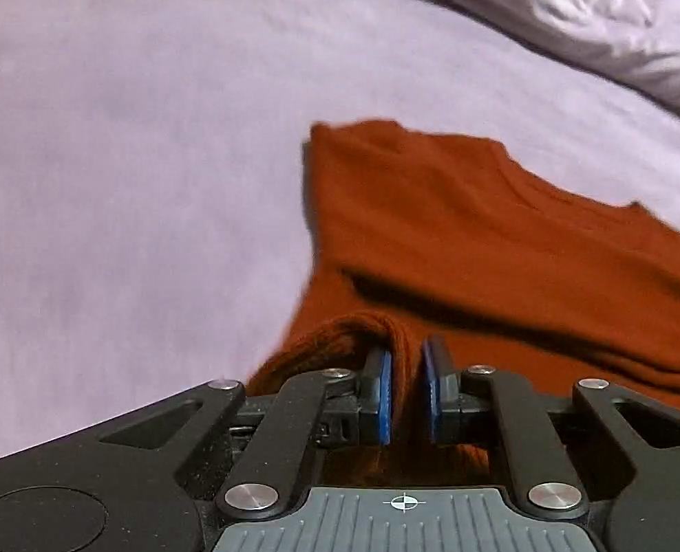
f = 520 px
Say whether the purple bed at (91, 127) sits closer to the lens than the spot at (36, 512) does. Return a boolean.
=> False
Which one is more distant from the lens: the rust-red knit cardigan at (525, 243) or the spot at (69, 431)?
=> The rust-red knit cardigan at (525, 243).
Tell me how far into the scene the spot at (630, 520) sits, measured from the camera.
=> 54 mm.
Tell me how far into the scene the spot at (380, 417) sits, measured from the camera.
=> 107 mm.
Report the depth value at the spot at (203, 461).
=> 78 mm.
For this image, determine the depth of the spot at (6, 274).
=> 239 mm.
